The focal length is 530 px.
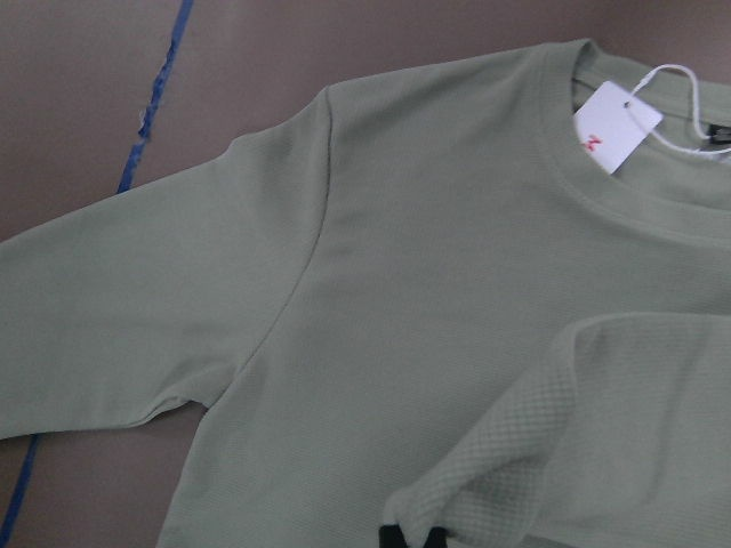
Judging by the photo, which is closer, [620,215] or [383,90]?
[620,215]

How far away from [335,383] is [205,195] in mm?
166

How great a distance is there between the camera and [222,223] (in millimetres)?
376

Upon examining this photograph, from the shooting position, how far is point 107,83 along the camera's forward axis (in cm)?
41.8

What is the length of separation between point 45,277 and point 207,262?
137 millimetres

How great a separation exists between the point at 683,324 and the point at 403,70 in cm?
23.1

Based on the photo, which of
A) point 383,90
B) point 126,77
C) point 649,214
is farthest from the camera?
point 126,77

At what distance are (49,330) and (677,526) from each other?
427 millimetres

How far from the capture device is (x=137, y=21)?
1.379 feet

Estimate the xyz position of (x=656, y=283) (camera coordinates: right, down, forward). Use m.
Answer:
(0.165, 0.006, 0.301)

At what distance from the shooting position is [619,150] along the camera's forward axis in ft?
1.04

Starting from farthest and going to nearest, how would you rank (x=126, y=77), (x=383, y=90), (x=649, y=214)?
(x=126, y=77) > (x=383, y=90) > (x=649, y=214)

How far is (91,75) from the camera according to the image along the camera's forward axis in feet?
1.39

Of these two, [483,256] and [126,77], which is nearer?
[483,256]

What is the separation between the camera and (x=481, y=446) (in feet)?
0.56

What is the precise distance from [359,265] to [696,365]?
19.7 cm

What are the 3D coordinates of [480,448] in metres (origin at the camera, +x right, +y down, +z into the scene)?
(0.037, 0.057, 0.171)

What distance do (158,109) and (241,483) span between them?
0.919 feet

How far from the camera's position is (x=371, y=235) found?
34.8cm

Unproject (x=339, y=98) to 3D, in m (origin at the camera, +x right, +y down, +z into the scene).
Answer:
(-0.019, -0.121, 0.367)

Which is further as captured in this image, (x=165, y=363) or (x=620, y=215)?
(x=165, y=363)

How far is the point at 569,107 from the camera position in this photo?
0.33 meters

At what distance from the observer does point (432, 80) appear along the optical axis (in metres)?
0.35
